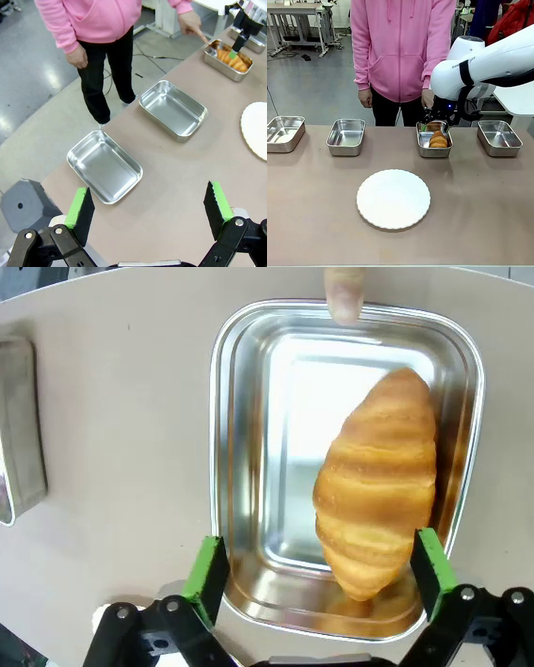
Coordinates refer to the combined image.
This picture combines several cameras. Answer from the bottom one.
[INFO] distance the container at column 221, row 450 to the bread at column 379, row 483: 3.3 in
[INFO] grip width for the bread at column 379, row 483: 2.6 in
[INFO] camera range to the container at column 221, row 450: 6.8 in
